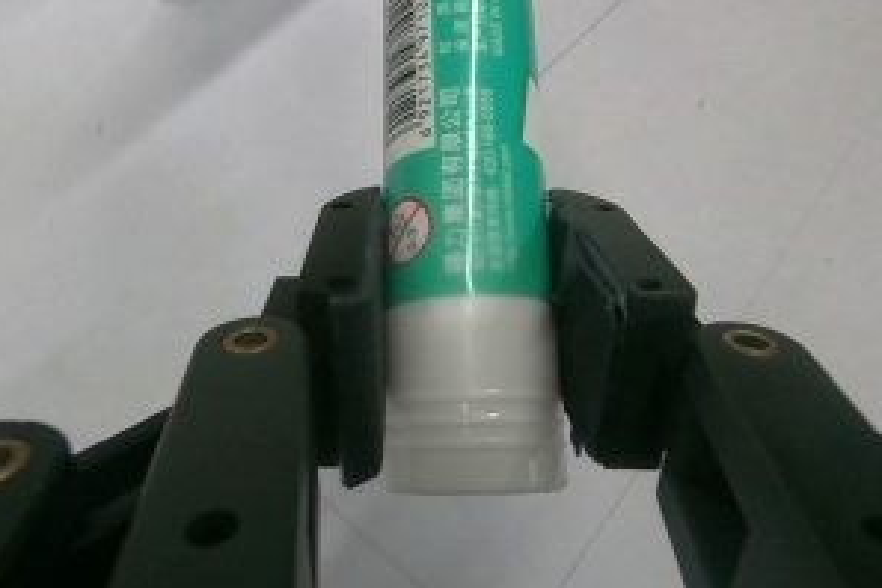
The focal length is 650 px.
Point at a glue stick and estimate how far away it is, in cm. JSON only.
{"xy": [476, 443], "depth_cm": 8.9}
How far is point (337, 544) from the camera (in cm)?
14.6
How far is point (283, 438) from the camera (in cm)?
6.3
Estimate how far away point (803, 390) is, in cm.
7.0
